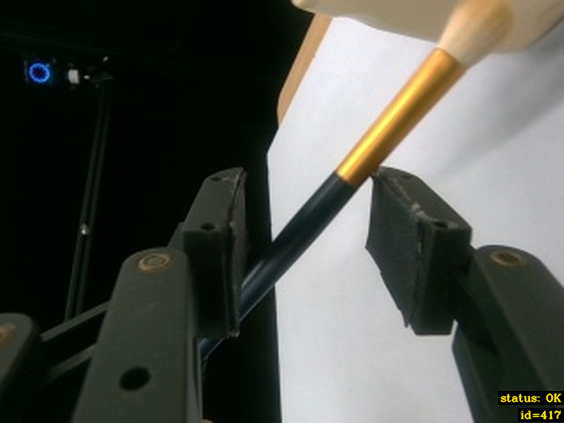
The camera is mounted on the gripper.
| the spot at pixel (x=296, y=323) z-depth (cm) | 44.5 |
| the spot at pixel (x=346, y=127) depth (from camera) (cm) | 35.0 |
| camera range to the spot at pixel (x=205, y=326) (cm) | 8.5 |
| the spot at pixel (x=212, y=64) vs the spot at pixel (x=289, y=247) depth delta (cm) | 126.2 |
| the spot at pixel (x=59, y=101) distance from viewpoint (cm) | 124.4 |
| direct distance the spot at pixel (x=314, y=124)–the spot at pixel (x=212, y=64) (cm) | 109.1 |
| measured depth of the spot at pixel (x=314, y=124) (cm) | 42.6 |
